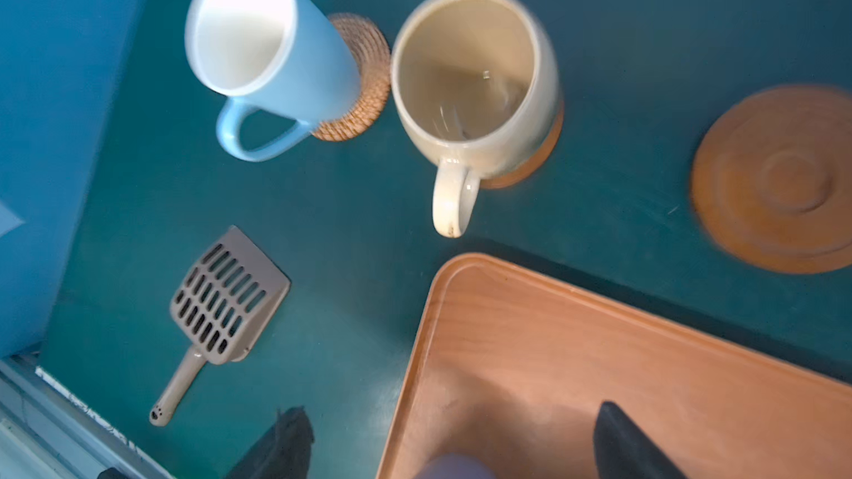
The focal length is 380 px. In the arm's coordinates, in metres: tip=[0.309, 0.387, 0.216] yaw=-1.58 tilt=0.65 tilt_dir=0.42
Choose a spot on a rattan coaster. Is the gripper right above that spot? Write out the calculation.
Rattan coaster: at (802, 165)
Where the gripper would land: (518, 316)
Error right in the picture ≈ 0.179 m
Error up in the picture ≈ 0.095 m
Picture right, in the arm's axes = (cos(yaw), sin(yaw)) = (cos(-1.58), sin(-1.58)) = (-0.009, -1.000)
Picture up, in the arm's axes = (-sin(yaw), cos(yaw)) = (1.000, -0.009)
Move = error right · picture right + error up · picture up = 0.179 · (-0.009, -1.000) + 0.095 · (1.000, -0.009) = (0.093, -0.180) m
Goal = tip + move = (0.309, 0.387) + (0.093, -0.180) = (0.402, 0.207) m
Length of the move = √(0.093² + (-0.180)²) = 0.203 m
Lined up (within 0.02 m)? 0.203 ≥ 0.02, so no
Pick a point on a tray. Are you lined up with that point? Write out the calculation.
Tray: at (828, 471)
Where the gripper would land: (518, 316)
Error right in the picture ≈ 0.180 m
Error up in the picture ≈ -0.078 m
Picture right, in the arm's axes = (cos(yaw), sin(yaw)) = (cos(-1.58), sin(-1.58)) = (-0.009, -1.000)
Picture up, in the arm's axes = (-sin(yaw), cos(yaw)) = (1.000, -0.009)
Move = error right · picture right + error up · picture up = 0.180 · (-0.009, -1.000) + (-0.078) · (1.000, -0.009) = (-0.080, -0.179) m
Goal = tip + move = (0.309, 0.387) + (-0.080, -0.179) = (0.229, 0.208) m
Length of the move = √((-0.080)² + (-0.179)²) = 0.196 m
Lined up (within 0.02 m)? 0.196 ≥ 0.02, so no
